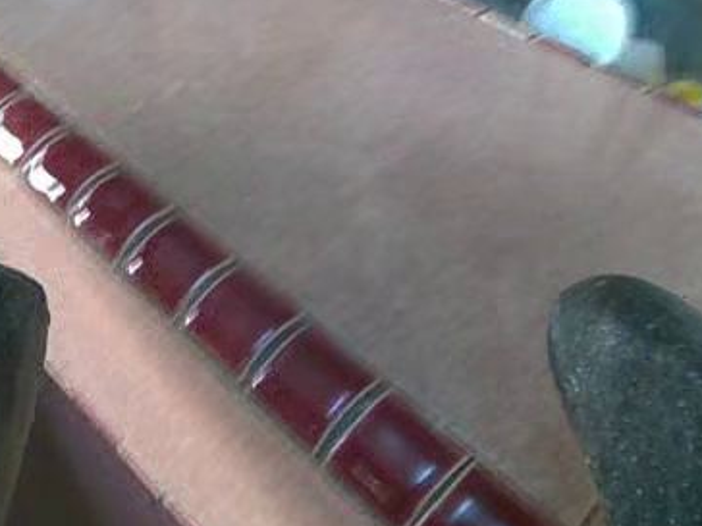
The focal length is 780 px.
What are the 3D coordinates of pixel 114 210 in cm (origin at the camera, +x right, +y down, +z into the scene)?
(-4.9, -1.1, 15.7)

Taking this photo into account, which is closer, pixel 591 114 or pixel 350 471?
pixel 350 471

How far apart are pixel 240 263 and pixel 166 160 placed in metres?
0.035

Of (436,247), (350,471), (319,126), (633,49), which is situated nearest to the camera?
(350,471)

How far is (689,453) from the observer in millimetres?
76

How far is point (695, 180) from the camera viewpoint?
0.623 ft

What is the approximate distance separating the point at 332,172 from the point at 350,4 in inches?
3.39

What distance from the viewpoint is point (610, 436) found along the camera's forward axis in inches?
3.61

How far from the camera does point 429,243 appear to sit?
0.521 ft

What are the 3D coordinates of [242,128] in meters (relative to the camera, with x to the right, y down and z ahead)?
(-0.026, -0.031, 0.179)

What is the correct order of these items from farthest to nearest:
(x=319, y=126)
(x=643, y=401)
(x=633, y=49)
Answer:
(x=633, y=49)
(x=319, y=126)
(x=643, y=401)

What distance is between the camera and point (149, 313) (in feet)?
0.482

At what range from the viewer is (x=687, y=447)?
3.01 inches

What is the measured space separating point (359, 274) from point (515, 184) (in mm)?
48

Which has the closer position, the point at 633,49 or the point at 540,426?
the point at 540,426

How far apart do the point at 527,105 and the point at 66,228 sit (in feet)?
0.388

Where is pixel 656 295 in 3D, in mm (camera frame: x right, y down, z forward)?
(34, 4, 93)

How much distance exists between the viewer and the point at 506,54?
0.224 m

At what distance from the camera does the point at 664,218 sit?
6.94 inches

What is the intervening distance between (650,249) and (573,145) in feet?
0.121

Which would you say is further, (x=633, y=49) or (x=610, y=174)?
(x=633, y=49)

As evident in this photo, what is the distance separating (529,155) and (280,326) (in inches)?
3.16

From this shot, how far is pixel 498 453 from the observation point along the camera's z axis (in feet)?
0.411
